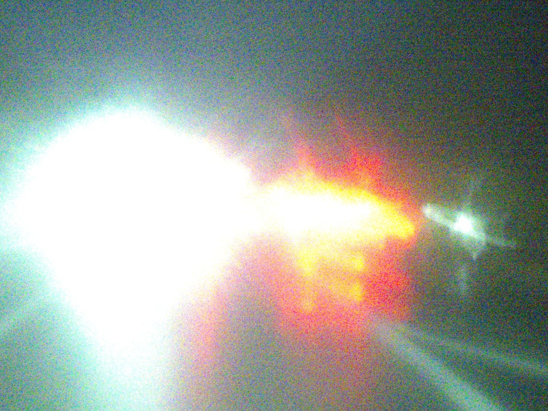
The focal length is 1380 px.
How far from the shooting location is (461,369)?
34.5 ft

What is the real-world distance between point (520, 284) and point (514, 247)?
2.89 feet

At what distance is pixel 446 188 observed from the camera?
32.9 meters

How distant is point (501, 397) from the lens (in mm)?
9160

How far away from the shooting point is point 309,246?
35.0 metres

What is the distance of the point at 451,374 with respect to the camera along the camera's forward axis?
10.6m

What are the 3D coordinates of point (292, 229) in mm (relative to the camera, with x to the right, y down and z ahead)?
(454, 610, 35013)

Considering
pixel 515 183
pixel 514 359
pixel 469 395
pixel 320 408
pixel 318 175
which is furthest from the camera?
pixel 318 175

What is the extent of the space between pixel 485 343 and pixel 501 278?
20398mm

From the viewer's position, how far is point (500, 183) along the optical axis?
3278cm

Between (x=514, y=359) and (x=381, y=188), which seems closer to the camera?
(x=514, y=359)

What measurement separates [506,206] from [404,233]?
3211mm

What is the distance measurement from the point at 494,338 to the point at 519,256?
20457 millimetres

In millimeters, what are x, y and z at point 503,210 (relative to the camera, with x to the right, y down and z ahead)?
(5456, 130, 32850)

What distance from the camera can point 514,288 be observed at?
107ft

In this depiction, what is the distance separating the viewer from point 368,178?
35.0 m

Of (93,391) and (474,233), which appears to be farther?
(474,233)

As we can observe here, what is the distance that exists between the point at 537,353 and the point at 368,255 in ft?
76.7

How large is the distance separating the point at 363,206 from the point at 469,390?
25455 millimetres

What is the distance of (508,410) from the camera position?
28.4 feet

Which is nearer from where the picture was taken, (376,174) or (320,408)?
(320,408)

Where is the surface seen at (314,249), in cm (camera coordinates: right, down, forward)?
(103, 112, 3508)

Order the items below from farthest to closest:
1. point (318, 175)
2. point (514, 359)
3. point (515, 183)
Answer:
point (318, 175) > point (515, 183) > point (514, 359)
